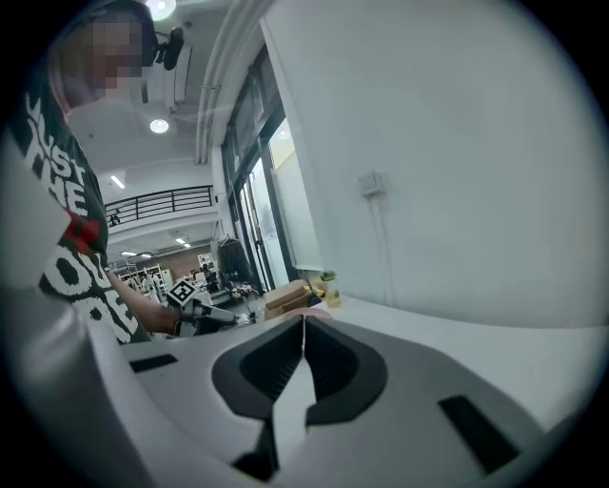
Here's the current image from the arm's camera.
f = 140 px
**Calculate the distance from the surface at (x=419, y=299) to the surface at (x=211, y=279). Answer in centimetres. No need to be exact. Digits only.**
490

**What depth would a depth sensor at the camera report for the surface at (x=362, y=131)? Answer in centimetres. No need to be exact. Digits only.**
47

**what depth is the surface at (x=392, y=139) at
Answer in centimetres. No need to be exact. Digits only.**
40

**I need to know: is the surface at (x=278, y=271) nearer the camera than the surface at (x=211, y=279) is?**
yes

